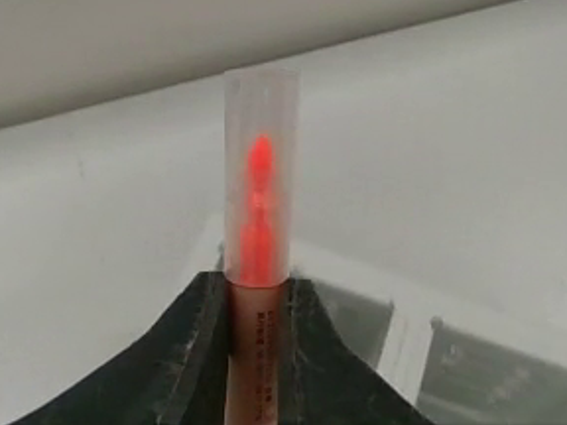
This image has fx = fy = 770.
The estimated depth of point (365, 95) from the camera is 53.7 cm.
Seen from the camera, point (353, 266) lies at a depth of 32.0 cm.
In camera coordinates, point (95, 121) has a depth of 50.3 cm.
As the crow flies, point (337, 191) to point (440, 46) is 15.6 cm.
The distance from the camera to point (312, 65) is 54.6 cm.
